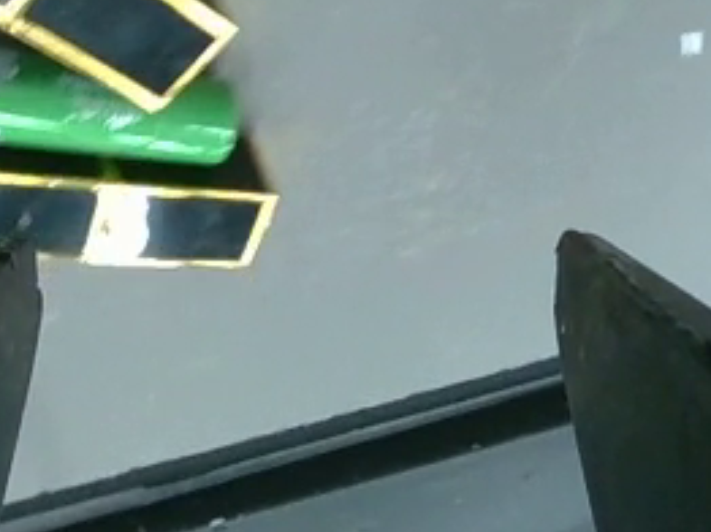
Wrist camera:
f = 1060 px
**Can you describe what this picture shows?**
Two dark gripper fingers reach over a plain grey surface with a dark rim, where a shiny green rounded object lies among dark pieces edged in gold.

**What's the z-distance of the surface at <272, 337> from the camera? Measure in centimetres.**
30.3 cm

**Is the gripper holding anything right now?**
No, the gripper's jaws are open and nothing is between their tips.

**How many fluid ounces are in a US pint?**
There are 16 US fluid ounces in a US pint.

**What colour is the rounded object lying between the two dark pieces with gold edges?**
Green

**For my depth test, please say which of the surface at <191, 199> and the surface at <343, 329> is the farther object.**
the surface at <343, 329>

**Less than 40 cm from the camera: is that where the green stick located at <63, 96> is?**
yes

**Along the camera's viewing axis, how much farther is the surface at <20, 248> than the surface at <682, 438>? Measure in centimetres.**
4.0 cm

